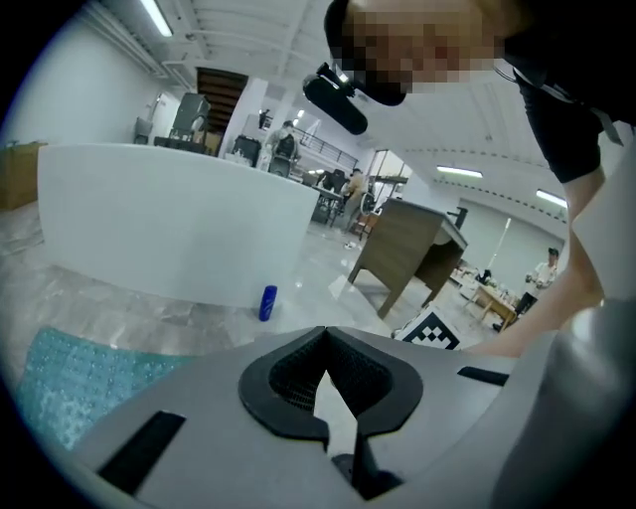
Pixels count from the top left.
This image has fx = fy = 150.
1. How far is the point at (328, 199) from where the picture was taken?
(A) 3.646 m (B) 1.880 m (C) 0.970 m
A
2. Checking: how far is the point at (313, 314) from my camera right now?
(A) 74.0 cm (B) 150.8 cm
A
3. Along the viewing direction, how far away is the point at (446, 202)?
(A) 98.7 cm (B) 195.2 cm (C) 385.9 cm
C
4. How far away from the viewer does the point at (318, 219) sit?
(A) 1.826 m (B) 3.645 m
B
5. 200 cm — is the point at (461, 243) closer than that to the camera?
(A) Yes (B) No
A
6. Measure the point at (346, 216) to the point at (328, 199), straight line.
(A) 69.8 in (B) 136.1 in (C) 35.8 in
C
